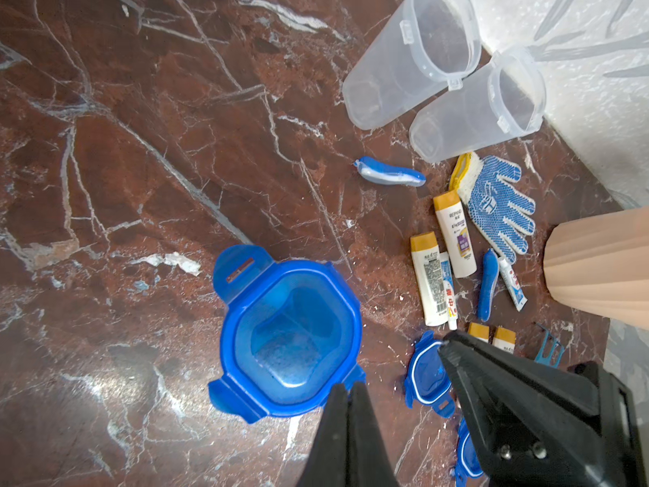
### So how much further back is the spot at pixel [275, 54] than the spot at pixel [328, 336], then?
13 cm

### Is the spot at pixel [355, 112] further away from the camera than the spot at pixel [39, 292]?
yes

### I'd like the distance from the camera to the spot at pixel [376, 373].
35 cm

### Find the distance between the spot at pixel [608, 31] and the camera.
38 cm

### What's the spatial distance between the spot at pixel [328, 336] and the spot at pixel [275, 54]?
29 cm

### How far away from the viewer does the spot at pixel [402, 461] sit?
37 cm

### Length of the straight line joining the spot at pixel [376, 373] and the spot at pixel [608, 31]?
59 cm

